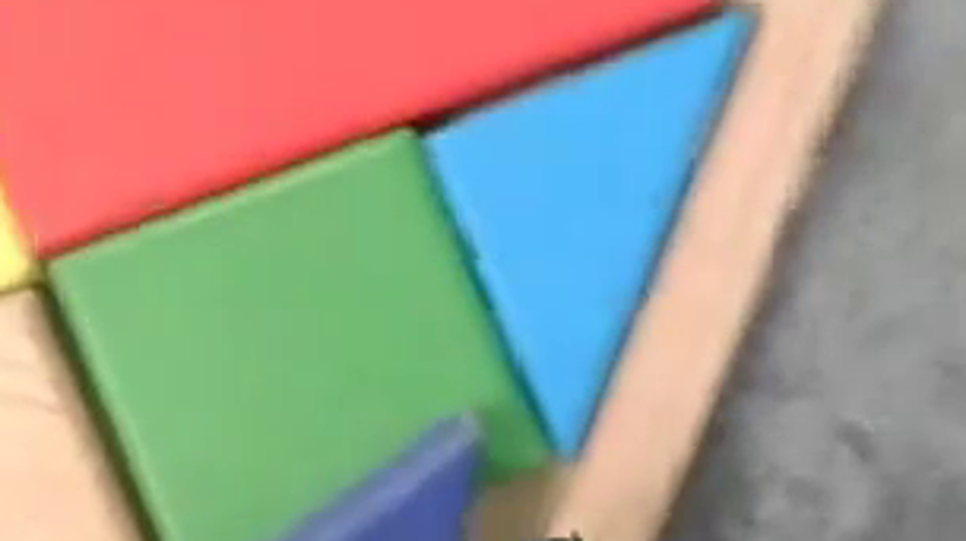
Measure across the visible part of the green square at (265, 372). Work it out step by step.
Physical size ≈ 3.6 cm
Edges: (112, 430), (476, 293)
Apparent size = sqrt((476 - 112)^2 + (430 - 293)^2) = 389 px
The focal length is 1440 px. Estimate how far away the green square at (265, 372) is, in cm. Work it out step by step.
Depth = focal length * physical size / apparent size = 1440 * 3.6 / 389 = 13.3 cm
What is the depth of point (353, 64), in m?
0.14
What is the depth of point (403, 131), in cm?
13.8
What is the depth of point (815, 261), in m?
0.15
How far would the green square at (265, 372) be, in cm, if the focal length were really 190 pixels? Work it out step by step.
Depth = focal length * physical size / apparent size = 190 * 3.6 / 389 = 1.8 cm
